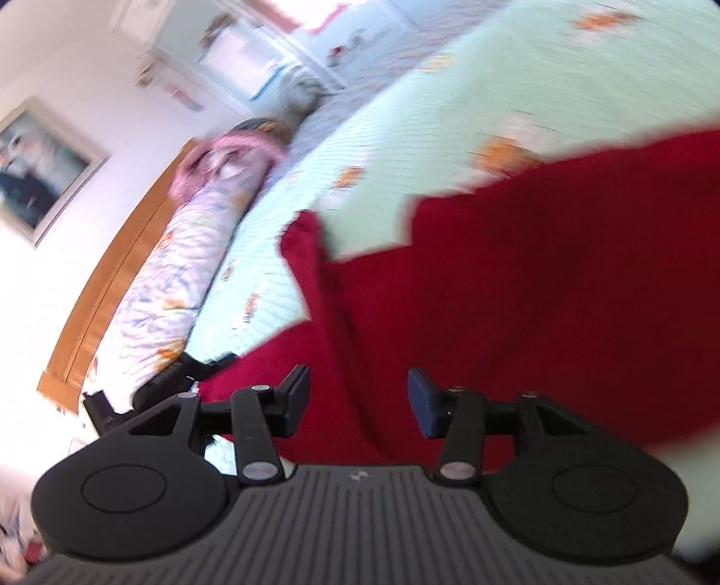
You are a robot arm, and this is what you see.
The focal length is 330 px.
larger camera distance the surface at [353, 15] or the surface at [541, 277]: surface at [353, 15]
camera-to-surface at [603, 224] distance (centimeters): 17.5
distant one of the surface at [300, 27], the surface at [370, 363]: surface at [300, 27]
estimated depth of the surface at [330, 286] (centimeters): 40.6
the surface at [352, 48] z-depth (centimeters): 186.7
